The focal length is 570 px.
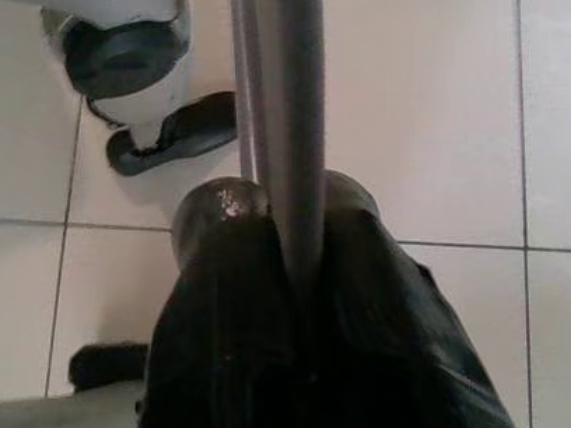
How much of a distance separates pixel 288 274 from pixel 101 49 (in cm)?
30.9

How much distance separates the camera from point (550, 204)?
65.2 centimetres

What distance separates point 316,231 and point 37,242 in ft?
2.21

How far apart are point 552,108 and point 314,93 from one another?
675 mm

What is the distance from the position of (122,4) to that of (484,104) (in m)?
0.48

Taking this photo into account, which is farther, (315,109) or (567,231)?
(567,231)

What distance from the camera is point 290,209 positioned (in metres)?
0.07

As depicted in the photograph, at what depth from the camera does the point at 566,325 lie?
2.094 ft

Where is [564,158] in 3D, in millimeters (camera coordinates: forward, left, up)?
(656, -309, 63)

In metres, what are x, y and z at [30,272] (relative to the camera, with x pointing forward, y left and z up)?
(0.671, 0.309, -0.070)

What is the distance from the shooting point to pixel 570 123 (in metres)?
0.66

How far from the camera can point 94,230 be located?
2.204 ft

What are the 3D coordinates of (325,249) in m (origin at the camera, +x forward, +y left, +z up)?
(0.072, -0.005, -0.004)

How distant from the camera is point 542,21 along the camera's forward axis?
2.209ft

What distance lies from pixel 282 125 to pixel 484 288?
2.055 ft

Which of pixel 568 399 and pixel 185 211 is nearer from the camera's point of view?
pixel 185 211

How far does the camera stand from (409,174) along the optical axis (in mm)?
664

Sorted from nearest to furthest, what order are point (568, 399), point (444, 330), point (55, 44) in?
1. point (444, 330)
2. point (55, 44)
3. point (568, 399)

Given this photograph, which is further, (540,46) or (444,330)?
(540,46)

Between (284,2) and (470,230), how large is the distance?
2.061 feet

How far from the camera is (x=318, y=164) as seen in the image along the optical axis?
0.07 m

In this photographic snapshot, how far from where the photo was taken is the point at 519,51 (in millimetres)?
672

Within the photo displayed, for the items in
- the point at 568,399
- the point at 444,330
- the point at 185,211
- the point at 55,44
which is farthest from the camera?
the point at 568,399
